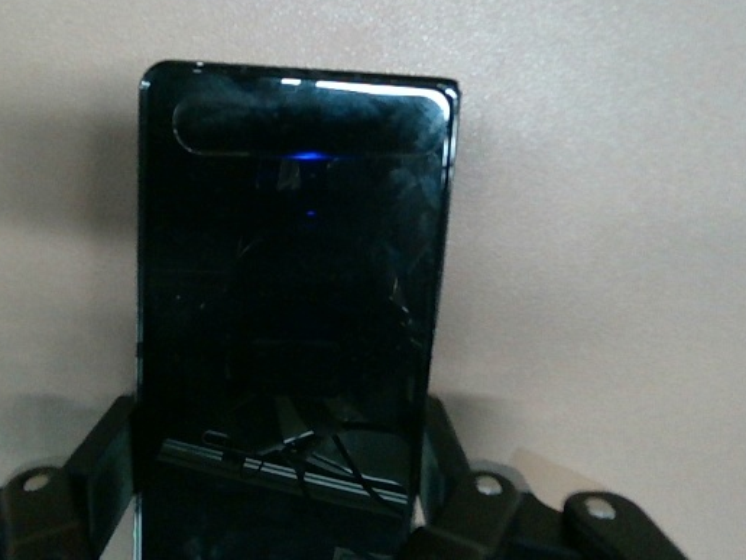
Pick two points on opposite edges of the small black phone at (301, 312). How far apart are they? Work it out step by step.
Actual span ≈ 6.9 cm
Edges: (140, 310), (436, 315)
Span in pixels = √((436 - 140)² + (315 - 310)²) = 296 px
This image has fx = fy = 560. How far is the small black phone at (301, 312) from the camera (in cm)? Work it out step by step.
Distance from the camera = focal length · actual span / span in pixels = 560 · 6.9 / 296 = 13.1 cm
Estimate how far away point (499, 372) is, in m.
0.15
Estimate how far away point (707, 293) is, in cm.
14.4
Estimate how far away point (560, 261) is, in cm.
14.2
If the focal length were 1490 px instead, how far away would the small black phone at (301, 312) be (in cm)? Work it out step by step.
Distance from the camera = focal length · actual span / span in pixels = 1490 · 6.9 / 296 = 34.7 cm
